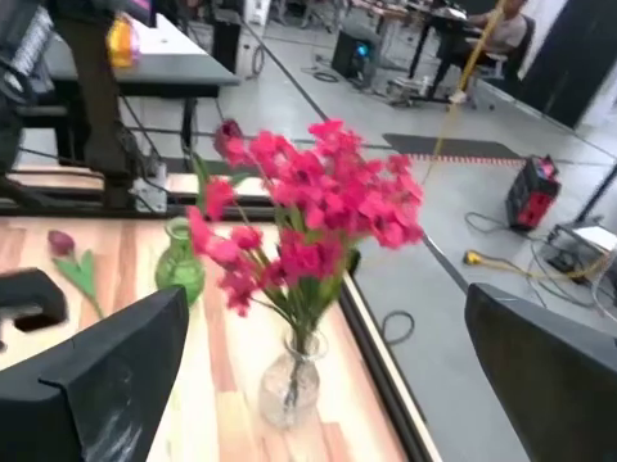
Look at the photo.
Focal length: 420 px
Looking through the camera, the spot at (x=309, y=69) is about 19.0 feet away.
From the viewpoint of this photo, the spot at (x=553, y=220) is 11.2 feet away.
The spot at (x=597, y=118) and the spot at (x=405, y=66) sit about 8.3 feet from each other.
